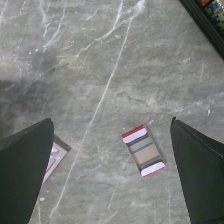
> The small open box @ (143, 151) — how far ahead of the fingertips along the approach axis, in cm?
Roughly 5.5 cm.
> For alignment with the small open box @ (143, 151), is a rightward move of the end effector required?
Yep.
